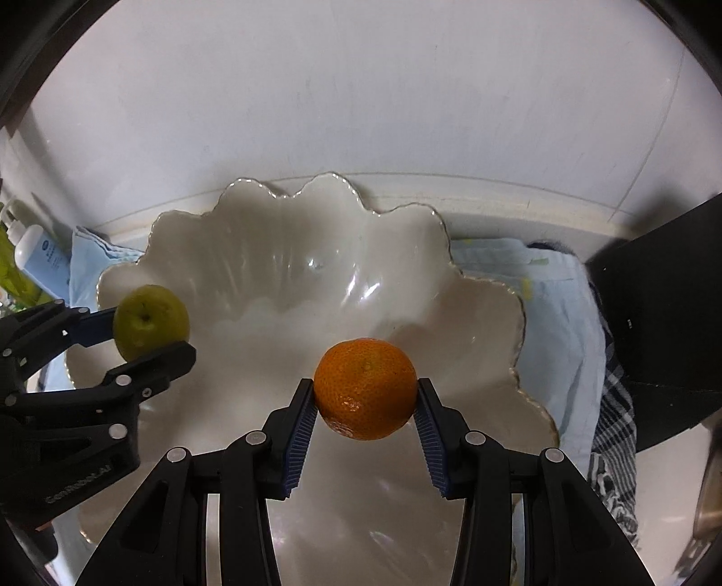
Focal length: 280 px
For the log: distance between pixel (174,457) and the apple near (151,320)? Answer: 3.2 inches
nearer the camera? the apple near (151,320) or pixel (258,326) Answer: the apple near (151,320)
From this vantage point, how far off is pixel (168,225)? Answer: 6.0 inches
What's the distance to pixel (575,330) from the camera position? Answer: 5.6 inches
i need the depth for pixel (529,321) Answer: 6.0 inches
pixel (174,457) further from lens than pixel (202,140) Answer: no
